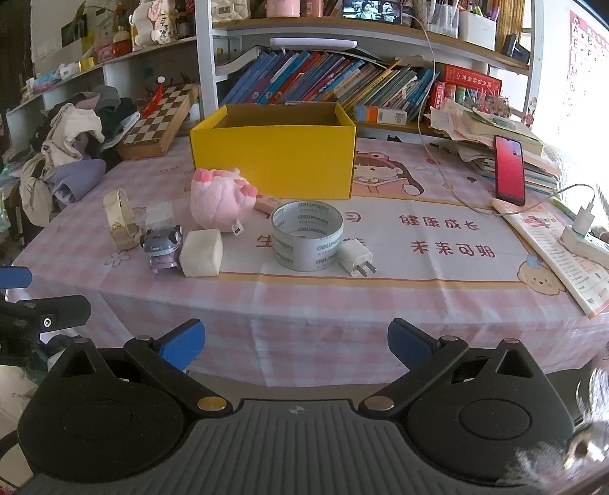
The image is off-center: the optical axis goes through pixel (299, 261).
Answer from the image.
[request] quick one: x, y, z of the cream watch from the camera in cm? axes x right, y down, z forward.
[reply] (-21.6, -3.7, 30.6)
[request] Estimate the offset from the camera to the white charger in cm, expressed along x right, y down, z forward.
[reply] (6.3, 0.3, 29.6)
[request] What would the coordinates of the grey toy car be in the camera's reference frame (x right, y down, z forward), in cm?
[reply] (-13.9, -0.9, 27.8)
